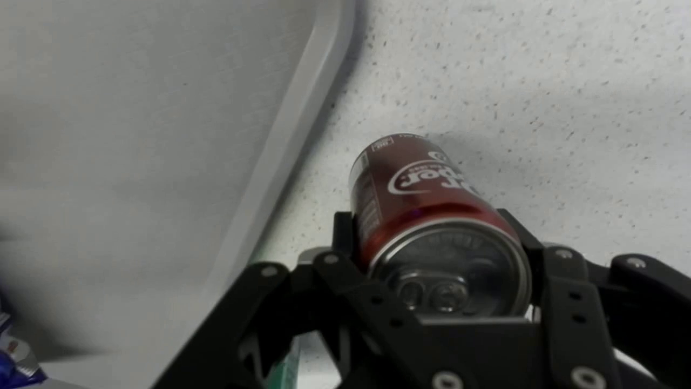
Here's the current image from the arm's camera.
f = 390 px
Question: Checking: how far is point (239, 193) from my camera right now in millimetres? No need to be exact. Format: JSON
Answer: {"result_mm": 256}

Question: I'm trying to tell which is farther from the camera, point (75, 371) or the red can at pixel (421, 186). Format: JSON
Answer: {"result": "point (75, 371)"}

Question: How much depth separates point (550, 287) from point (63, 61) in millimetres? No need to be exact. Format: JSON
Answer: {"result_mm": 119}

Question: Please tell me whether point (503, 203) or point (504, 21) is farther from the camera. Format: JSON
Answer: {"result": "point (503, 203)"}

